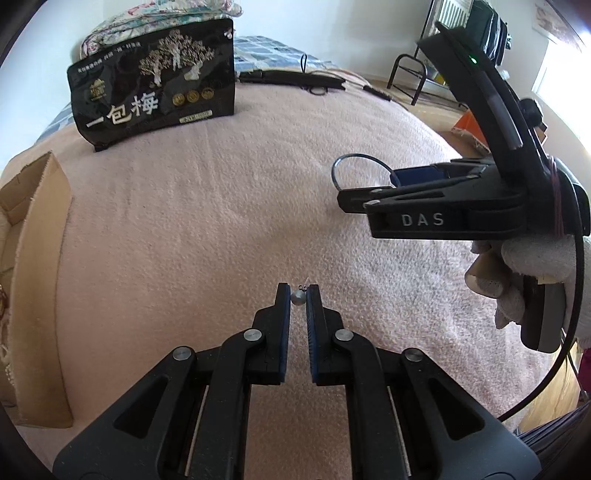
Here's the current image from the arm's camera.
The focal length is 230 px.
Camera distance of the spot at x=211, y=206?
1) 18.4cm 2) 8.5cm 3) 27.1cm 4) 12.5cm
1
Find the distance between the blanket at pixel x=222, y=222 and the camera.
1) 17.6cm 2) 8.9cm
1
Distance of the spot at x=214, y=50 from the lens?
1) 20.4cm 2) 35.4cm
1
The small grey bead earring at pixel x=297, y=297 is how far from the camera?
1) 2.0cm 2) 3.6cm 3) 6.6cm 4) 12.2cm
4
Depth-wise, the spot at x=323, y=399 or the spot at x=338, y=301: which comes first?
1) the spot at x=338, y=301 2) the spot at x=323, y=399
2
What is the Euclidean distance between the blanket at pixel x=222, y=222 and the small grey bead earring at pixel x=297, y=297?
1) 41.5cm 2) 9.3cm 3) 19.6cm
2
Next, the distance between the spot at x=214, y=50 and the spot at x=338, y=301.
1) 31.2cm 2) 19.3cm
1
